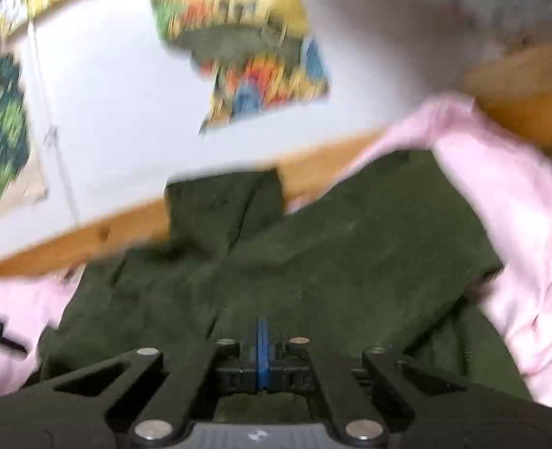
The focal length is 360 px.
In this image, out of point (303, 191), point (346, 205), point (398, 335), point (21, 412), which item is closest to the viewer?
point (21, 412)

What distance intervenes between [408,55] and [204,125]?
0.408 meters

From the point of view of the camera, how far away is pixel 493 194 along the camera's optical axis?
0.359m

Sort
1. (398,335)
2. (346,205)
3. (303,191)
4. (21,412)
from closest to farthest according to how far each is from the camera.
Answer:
1. (21,412)
2. (398,335)
3. (346,205)
4. (303,191)

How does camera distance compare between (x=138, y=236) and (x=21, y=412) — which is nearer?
(x=21, y=412)

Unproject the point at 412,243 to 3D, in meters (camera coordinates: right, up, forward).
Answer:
(0.129, -0.017, 0.326)

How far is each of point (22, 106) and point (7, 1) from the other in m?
0.289

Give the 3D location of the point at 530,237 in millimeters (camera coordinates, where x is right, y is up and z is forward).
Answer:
(261, -10, 305)

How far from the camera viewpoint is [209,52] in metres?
0.612

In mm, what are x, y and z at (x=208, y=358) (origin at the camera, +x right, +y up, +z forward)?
(-17, -34, 87)

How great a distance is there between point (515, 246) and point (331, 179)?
330 mm

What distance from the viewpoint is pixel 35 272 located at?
63.7 cm

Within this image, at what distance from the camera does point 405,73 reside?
607 millimetres

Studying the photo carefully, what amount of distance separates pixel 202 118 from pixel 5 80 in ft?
1.652

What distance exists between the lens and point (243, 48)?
609mm

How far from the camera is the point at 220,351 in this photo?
9.6 cm

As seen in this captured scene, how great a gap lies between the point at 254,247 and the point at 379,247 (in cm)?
18.9

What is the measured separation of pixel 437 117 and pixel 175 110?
1.503ft

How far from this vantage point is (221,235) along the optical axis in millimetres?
545

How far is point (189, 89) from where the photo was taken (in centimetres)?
62.9

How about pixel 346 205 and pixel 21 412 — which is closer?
pixel 21 412

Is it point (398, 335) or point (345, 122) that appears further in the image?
point (345, 122)

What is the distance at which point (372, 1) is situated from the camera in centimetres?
57.4
